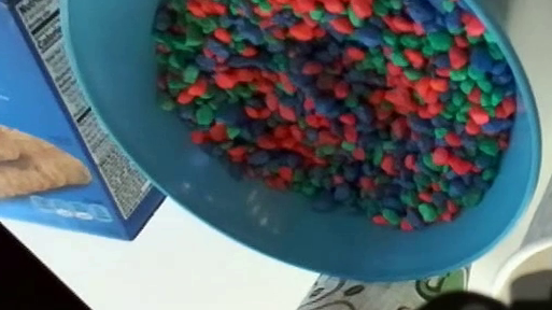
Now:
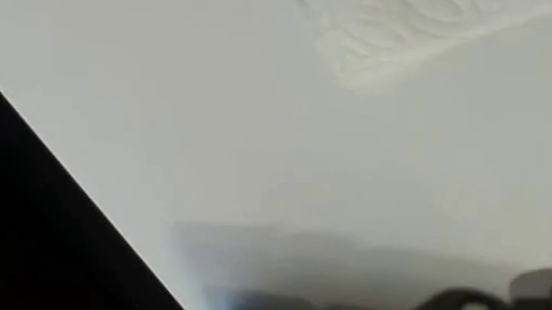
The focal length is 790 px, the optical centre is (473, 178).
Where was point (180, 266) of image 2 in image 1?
out of view
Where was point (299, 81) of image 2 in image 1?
out of view
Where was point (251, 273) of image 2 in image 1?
out of view
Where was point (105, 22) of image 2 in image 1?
out of view
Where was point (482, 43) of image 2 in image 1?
out of view
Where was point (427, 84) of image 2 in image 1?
out of view
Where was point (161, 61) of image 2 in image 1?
out of view
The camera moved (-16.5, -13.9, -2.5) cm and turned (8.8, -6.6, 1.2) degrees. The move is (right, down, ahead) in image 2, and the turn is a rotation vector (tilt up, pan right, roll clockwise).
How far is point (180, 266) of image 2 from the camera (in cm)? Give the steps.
In image 1: out of view, so can't triangulate
Depth by eye ≈ 44.1 cm
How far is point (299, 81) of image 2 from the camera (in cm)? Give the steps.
In image 1: out of view, so can't triangulate
Depth by eye ≈ 33.1 cm
